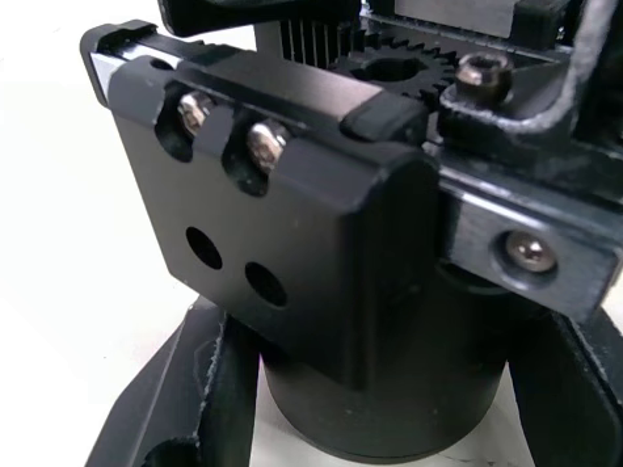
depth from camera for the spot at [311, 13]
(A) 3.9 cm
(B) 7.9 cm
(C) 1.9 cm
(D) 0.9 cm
B

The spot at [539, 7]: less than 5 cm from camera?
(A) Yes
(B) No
B

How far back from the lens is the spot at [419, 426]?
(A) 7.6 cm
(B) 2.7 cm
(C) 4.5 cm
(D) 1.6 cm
A

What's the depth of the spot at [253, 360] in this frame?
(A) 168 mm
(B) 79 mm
B

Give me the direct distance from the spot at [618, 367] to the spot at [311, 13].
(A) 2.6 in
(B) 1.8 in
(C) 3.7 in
A

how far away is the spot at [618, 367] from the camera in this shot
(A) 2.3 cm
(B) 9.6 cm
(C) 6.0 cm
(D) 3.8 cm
C

